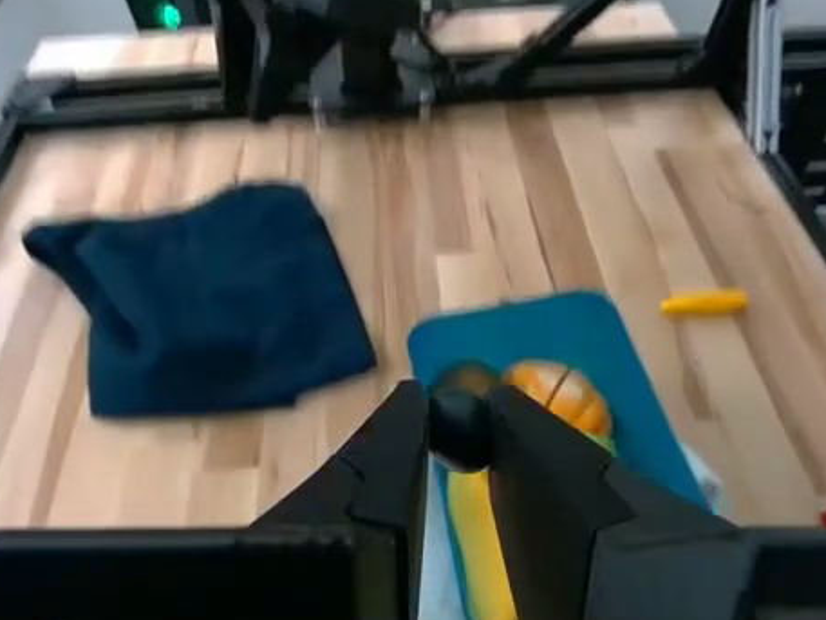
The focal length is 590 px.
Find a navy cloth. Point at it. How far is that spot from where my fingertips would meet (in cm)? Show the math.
Where the fingertips would meet: pixel (466, 412), depth ≈ 11.0 cm
Navy cloth: pixel (210, 284), depth ≈ 46.5 cm
Forward = object depth − fingertip depth = 46.5 − 11.0 = 35.5 cm
Right of the fingertips ≈ -17.0 cm
Down from the fingertips ≈ -3.9 cm
Straight-line distance = √(forward² + right² + down²) = √(35.5² + (-17.0)² + (-3.9)²) = 39.6 cm
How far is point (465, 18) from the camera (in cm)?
70.5
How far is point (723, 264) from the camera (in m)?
0.478
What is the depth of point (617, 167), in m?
0.554
